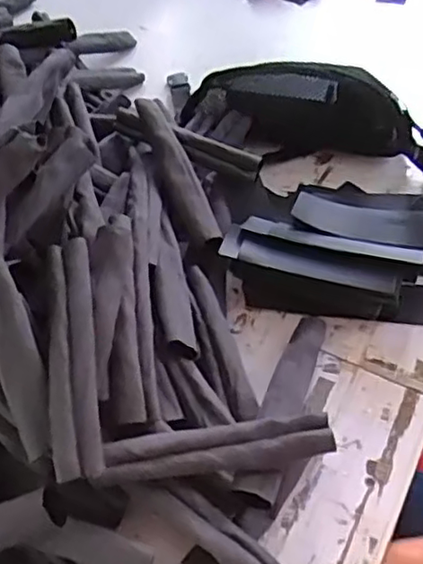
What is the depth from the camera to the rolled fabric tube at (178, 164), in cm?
67.1
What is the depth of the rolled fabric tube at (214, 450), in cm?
49.1
